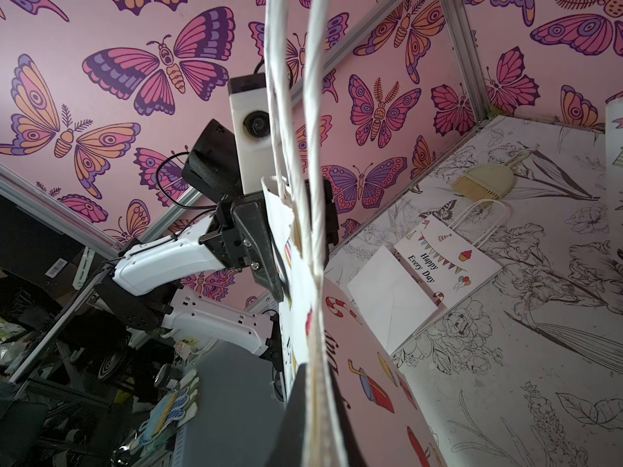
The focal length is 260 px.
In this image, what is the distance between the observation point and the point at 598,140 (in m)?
0.508

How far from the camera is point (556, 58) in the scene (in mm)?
524

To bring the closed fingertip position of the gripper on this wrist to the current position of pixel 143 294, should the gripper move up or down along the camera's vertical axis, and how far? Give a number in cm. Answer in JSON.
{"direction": "down", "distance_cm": 4.1}

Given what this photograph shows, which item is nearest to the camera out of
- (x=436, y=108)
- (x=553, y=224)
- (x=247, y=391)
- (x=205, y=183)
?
(x=205, y=183)

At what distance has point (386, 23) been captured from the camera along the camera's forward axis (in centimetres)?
62.1

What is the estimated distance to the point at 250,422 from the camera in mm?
627

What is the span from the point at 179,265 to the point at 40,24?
21.18 inches

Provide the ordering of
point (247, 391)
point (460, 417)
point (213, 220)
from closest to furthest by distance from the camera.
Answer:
point (213, 220), point (460, 417), point (247, 391)

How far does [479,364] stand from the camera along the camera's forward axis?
1.377ft

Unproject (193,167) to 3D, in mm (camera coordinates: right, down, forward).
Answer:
(-120, -62, 267)

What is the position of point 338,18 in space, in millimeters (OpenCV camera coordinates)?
(62, -459, 594)

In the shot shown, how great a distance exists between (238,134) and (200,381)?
0.875 metres

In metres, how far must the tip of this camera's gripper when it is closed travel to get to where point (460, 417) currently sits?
0.430

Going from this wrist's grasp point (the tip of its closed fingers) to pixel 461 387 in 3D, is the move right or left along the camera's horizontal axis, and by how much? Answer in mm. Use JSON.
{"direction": "right", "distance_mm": 237}

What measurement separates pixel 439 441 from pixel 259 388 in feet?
1.409

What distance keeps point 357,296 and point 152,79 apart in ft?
2.134

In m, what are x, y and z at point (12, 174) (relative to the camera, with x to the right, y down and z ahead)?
(-0.657, -0.121, 0.578)

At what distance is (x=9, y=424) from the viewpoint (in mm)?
1788

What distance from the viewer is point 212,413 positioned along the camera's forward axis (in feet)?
2.368

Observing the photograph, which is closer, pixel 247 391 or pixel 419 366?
pixel 419 366

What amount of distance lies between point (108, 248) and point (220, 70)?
19.97 inches

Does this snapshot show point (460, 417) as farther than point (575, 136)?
No

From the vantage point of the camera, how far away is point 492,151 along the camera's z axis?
0.651 metres

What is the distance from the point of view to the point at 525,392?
1.215ft

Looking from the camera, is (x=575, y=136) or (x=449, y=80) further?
(x=449, y=80)

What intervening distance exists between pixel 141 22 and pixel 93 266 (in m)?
0.639

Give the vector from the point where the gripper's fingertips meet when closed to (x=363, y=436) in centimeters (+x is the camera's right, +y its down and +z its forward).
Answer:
(2.0, 2.7, 1.0)
